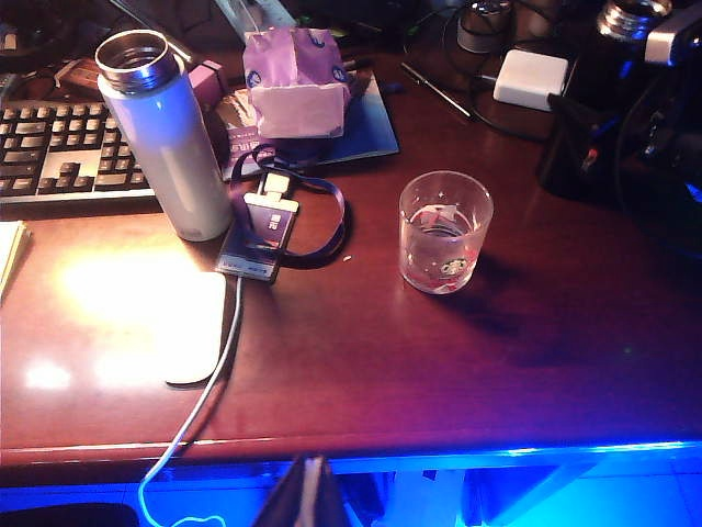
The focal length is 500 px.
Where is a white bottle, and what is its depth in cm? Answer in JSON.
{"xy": [145, 87], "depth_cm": 37.1}
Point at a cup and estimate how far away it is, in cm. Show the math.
Location: (444, 203)
Edge pixels: (446, 170), (446, 293)
Apparent span = 293 - 170 = 123 px
True span ~ 11.4 cm
Distance from the camera = focal length * true span / apparent span = 500 * 11.4 / 123 = 46.3 cm
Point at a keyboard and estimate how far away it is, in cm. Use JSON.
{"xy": [64, 153], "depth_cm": 55.7}
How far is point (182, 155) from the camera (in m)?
0.426
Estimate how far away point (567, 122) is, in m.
0.462
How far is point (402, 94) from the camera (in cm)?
64.8
